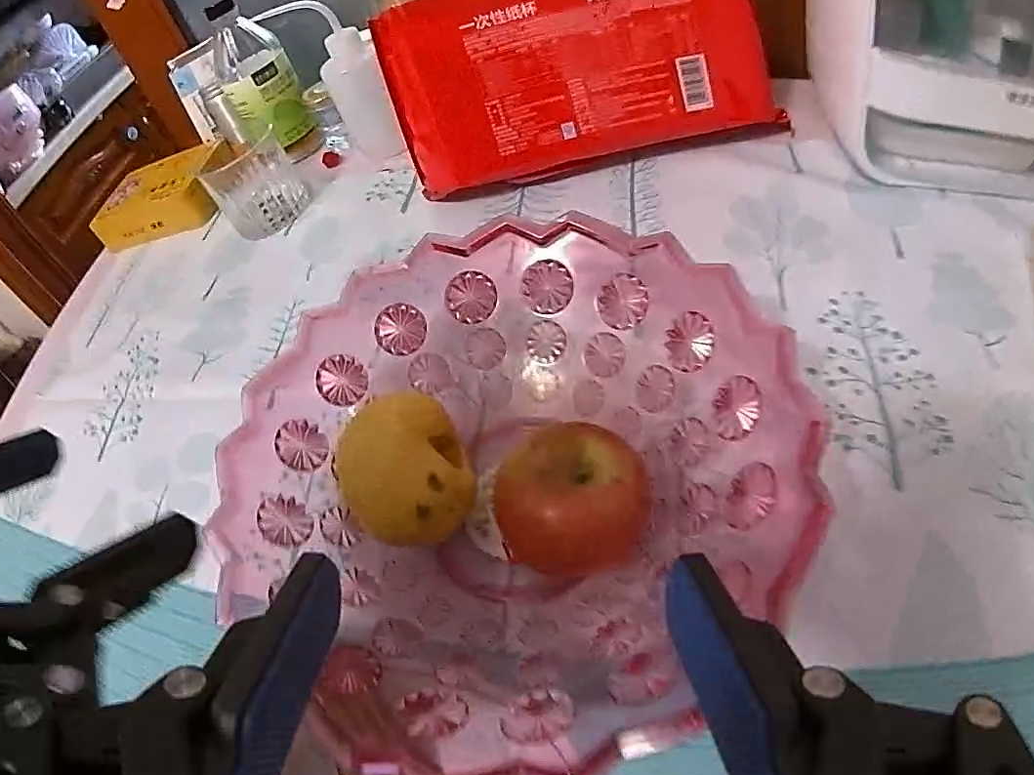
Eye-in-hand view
In a photo editor, should I drag the yellow pear right or left to bring it horizontally closer to the red apple?
Answer:
right
To give the red apple more sideways clearance from the yellow pear, which way should the red apple be slid in the image, left or right?
Answer:
right
